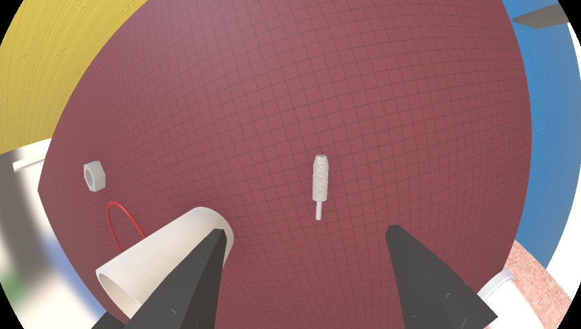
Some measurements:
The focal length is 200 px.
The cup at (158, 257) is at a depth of 8.7 cm.
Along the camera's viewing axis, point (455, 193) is 12.8 cm out.
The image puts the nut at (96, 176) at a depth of 16.8 cm.
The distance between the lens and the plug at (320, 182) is 13.2 cm.
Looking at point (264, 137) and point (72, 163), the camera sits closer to point (264, 137).
